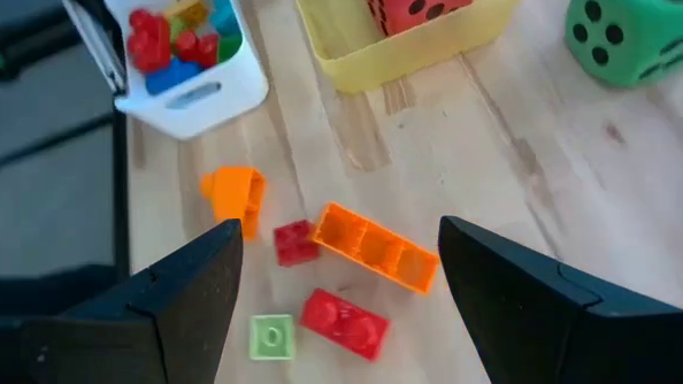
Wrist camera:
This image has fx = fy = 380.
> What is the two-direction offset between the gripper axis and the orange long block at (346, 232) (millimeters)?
Move 14mm to the right and 81mm down.
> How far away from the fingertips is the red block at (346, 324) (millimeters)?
I estimate 182mm.
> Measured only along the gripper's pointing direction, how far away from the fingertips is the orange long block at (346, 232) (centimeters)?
About 14.8cm.
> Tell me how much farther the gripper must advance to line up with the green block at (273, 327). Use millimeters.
That'd be 136mm.
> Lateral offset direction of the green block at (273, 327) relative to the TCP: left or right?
Going by the photo, left.
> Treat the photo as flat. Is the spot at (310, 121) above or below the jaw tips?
In the photo, the spot at (310, 121) is above the jaw tips.
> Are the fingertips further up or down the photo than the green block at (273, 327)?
The fingertips are further up in the photo.
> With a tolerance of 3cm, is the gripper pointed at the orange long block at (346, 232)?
No.
